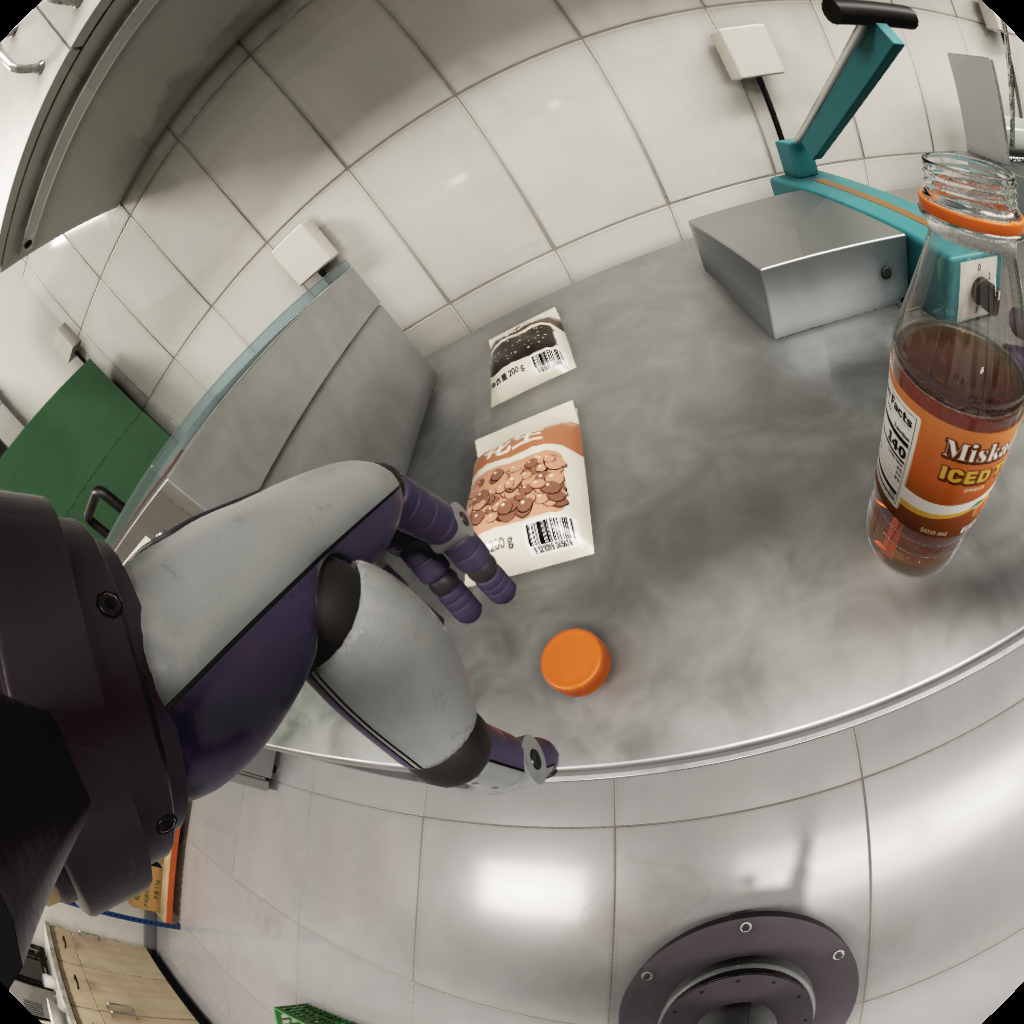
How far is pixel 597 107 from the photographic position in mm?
391

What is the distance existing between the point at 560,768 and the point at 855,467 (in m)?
0.266

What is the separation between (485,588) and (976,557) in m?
0.288

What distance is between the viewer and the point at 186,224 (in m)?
0.481

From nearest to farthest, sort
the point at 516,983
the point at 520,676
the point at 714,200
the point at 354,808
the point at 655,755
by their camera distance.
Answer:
1. the point at 655,755
2. the point at 520,676
3. the point at 714,200
4. the point at 516,983
5. the point at 354,808

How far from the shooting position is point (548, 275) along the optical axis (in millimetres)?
618

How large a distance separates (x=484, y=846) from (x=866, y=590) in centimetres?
117.9

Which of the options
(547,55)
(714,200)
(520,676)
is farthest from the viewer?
(714,200)

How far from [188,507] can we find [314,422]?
0.158 metres

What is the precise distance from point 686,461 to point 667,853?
3.110 feet

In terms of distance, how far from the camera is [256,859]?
1.157 metres

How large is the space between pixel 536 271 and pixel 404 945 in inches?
69.22

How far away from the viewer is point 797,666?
0.569 ft

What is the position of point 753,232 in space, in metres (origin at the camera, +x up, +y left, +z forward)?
(0.279, -0.241, 0.304)

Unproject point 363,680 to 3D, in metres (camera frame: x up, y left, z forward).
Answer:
(-0.033, 0.029, 0.074)

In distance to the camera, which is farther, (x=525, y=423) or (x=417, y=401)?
(x=417, y=401)

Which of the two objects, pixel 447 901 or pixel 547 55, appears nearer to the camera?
pixel 547 55

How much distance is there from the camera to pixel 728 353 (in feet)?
1.094

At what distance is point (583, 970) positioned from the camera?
559mm

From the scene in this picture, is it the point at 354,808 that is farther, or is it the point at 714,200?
the point at 354,808

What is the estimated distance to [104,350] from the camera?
0.652 meters

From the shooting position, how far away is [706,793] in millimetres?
745

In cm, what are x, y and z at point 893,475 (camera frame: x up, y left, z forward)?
(1.7, -17.3, 13.4)
